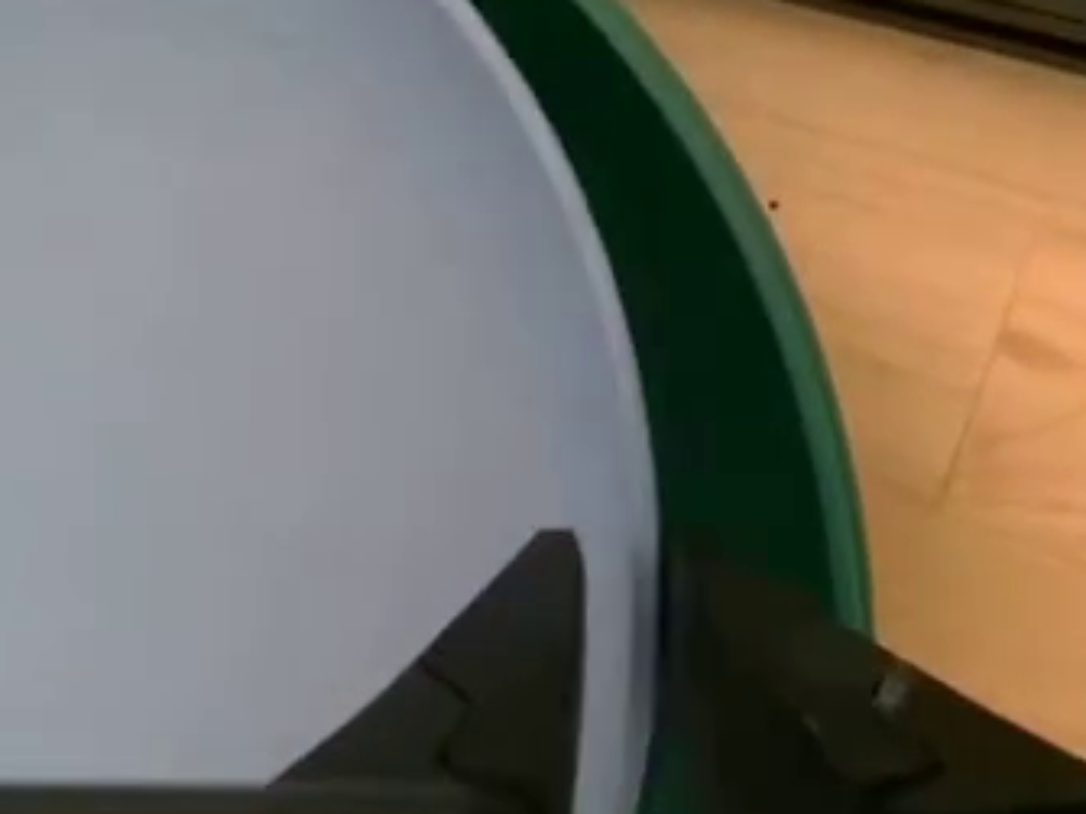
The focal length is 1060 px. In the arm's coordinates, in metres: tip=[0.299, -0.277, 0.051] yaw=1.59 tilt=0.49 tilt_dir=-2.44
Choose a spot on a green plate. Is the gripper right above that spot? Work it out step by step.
Green plate: at (753, 416)
Spot straight below the gripper: (645, 551)
Offset right in the picture ≈ 0.011 m
Offset up in the picture ≈ 0.016 m
Picture right, in the arm's axes = (cos(yaw), sin(yaw)) = (cos(1.59), sin(1.59)) = (-0.019, 1.000)
Picture up, in the arm's axes = (-sin(yaw), cos(yaw)) = (-1.000, -0.019)
Move = offset right * picture right + offset up * picture up = 0.011 * (-0.019, 1.000) + 0.016 * (-1.000, -0.019) = (-0.016, 0.011) m
Goal = tip + move = (0.299, -0.277) + (-0.016, 0.011) = (0.283, -0.266) m
Distance to move = sqrt((-0.016)^2 + 0.011^2) = 0.019 m
Lined up (within 0.02 m)? 0.019 < 0.02, so yes
